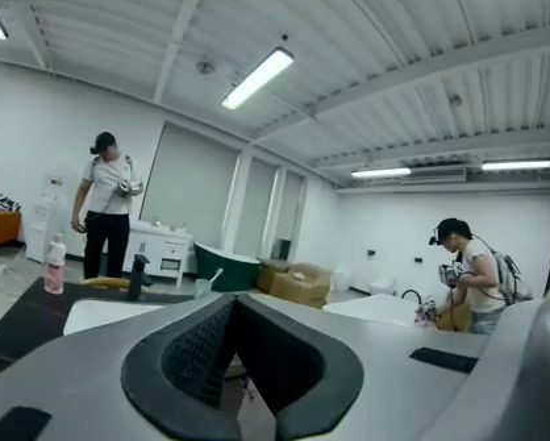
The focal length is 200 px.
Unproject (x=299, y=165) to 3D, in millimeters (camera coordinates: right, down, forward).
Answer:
(597, -1284, 4610)

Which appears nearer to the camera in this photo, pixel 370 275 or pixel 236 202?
pixel 236 202

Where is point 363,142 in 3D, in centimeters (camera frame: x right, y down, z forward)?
(161.6, -132.6, 334.4)

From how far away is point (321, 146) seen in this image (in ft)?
12.413

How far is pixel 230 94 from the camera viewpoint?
1.979 m

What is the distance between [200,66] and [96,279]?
1.958 metres

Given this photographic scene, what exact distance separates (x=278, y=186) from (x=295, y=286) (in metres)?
2.232

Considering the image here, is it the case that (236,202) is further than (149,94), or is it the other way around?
(236,202)

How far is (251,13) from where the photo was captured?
1171 mm

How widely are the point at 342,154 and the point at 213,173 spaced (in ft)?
8.625

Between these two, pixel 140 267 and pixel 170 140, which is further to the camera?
pixel 170 140

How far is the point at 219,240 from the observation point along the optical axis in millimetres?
3615

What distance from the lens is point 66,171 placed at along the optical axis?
1.800 m

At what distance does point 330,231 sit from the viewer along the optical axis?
17.840 ft

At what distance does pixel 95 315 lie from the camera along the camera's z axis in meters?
0.458

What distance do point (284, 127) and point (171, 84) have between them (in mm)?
1833

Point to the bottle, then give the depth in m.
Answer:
(53, 266), 0.403 m

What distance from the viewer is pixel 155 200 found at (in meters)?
2.776
